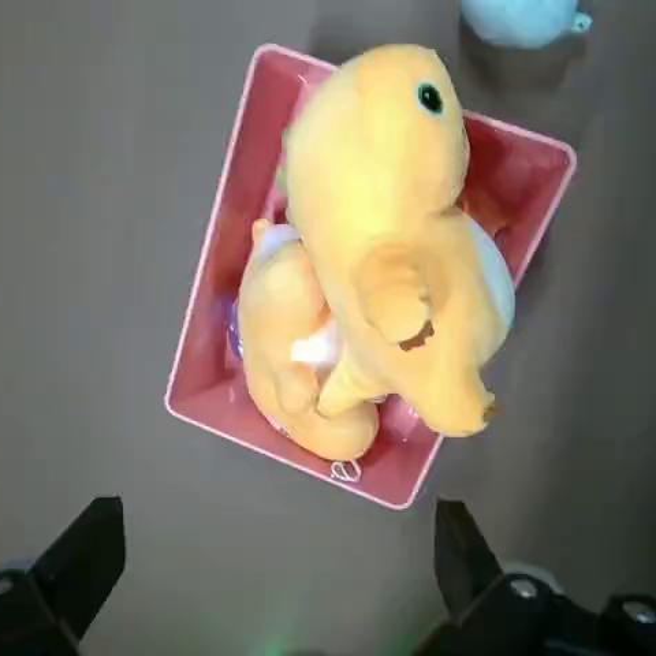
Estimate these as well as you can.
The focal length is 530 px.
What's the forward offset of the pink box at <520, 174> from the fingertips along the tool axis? 31.2cm
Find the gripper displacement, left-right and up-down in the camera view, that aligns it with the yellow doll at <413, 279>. 6.3cm right, 6.4cm up
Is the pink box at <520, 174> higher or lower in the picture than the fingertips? higher
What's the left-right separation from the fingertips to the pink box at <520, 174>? 17.9cm right
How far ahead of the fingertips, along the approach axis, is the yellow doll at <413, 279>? 15.0cm
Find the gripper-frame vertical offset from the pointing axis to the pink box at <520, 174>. 14.9cm up
